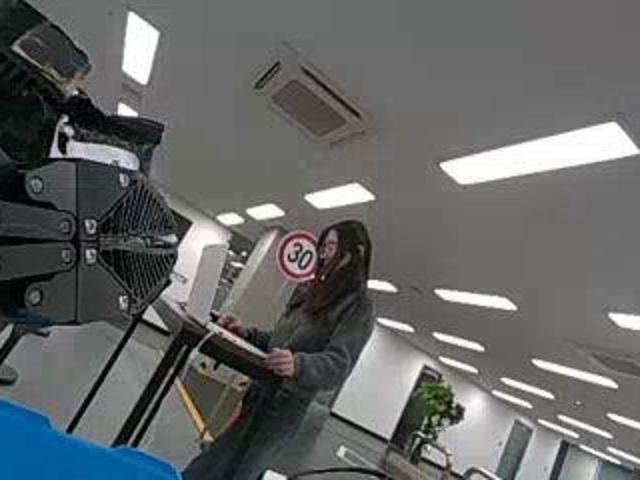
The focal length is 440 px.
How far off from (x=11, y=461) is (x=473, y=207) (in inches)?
140.96

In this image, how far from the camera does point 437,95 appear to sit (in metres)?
2.675

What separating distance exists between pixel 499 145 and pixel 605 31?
99.7 centimetres

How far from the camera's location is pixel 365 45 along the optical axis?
2.600m

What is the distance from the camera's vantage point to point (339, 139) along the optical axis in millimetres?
3677

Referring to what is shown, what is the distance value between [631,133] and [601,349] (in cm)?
355.5

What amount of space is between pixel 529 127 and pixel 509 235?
1373 millimetres

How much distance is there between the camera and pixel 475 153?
2.916 metres

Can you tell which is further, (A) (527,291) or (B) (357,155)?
(A) (527,291)

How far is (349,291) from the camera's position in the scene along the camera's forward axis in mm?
1643

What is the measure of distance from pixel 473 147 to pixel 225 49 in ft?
6.589

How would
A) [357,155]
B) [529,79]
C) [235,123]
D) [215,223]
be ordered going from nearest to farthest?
1. [529,79]
2. [357,155]
3. [235,123]
4. [215,223]

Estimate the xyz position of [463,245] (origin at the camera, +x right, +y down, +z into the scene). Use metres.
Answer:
(1.404, 0.049, 4.301)

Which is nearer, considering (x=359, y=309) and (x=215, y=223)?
(x=359, y=309)

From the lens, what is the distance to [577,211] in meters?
2.999

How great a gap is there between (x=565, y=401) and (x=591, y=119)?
19.199 ft

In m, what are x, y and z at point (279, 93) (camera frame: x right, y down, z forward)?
(-0.334, -1.190, 3.497)

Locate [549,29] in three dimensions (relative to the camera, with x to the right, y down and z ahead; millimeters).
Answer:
(1023, -945, 1941)

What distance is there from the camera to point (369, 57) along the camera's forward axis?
2.674 meters

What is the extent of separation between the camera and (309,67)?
3.035 metres

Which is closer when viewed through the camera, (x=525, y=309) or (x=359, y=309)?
(x=359, y=309)

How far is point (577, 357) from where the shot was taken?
536.2 cm

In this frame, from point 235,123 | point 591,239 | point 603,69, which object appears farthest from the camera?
point 235,123
